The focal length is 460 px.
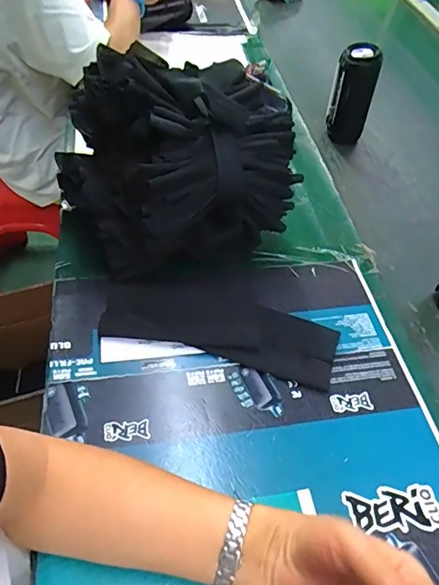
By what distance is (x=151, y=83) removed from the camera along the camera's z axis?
42.2 centimetres

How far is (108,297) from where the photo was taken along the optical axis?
51.4cm

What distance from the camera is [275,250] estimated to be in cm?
59.6

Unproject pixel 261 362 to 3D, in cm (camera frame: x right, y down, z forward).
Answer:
(4.4, 7.4, 48.7)

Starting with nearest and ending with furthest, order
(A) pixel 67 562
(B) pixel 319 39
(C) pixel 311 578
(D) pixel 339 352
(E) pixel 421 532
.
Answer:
(C) pixel 311 578
(A) pixel 67 562
(E) pixel 421 532
(D) pixel 339 352
(B) pixel 319 39

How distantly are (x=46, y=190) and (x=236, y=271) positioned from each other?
1.918 ft

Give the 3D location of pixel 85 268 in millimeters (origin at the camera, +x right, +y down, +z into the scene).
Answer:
(-159, -28, 546)

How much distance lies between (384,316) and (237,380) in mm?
198

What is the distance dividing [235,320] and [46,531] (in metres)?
0.27

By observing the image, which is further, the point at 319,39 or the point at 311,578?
the point at 319,39

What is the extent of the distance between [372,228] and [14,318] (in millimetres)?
794

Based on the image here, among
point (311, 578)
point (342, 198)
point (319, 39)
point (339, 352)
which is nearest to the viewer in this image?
point (311, 578)

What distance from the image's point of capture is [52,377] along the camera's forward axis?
0.46 meters

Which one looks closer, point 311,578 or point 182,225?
point 311,578

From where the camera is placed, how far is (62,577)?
353 mm

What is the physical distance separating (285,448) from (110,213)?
0.30 metres

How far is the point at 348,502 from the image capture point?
41.0 cm

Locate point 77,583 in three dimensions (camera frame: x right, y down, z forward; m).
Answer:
(-0.108, 0.222, 0.352)

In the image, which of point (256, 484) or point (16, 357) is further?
point (16, 357)

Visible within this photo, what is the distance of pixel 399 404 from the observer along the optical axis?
47.3 cm

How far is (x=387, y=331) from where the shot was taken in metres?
0.53

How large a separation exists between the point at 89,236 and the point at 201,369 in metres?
0.20

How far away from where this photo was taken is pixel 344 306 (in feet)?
1.80
